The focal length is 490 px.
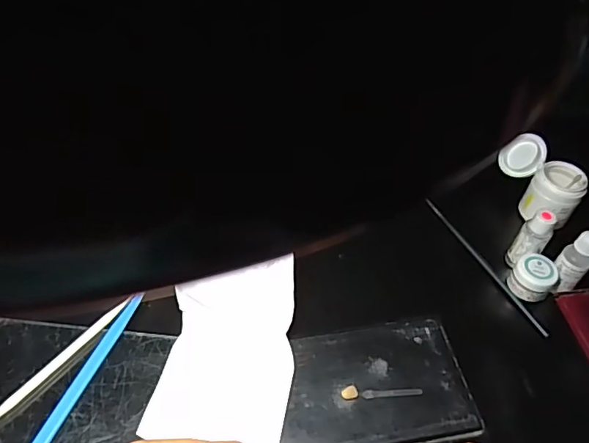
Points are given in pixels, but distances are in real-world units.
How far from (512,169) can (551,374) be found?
19.5cm

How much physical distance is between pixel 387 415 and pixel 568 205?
0.837 feet

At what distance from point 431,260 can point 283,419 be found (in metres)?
0.193

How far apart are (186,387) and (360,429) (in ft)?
0.396

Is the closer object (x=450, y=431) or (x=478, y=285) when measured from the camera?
(x=450, y=431)

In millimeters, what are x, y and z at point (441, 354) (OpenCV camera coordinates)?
(107, 97, 359)

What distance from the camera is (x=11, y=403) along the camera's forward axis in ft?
1.070

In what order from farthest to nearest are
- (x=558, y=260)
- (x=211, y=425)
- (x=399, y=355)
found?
1. (x=558, y=260)
2. (x=399, y=355)
3. (x=211, y=425)

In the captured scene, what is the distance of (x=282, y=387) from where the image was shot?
33.1cm

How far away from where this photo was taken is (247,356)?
347mm

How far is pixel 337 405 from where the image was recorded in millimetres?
330

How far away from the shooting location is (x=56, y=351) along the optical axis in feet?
1.160

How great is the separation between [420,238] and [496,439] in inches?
6.85

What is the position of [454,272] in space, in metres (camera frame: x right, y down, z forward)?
(0.138, 0.044, 0.422)

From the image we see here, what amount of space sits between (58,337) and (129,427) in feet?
0.293

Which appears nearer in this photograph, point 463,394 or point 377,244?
point 463,394

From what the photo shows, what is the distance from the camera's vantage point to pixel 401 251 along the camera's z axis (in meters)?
0.432

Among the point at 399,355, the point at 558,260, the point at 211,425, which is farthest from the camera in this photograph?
the point at 558,260

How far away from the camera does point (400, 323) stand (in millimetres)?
377

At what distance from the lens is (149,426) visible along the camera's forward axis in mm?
320

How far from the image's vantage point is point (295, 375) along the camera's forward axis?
340 millimetres

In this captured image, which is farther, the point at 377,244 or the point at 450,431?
the point at 377,244

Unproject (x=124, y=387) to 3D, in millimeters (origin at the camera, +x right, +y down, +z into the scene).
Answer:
(-118, 115, 341)
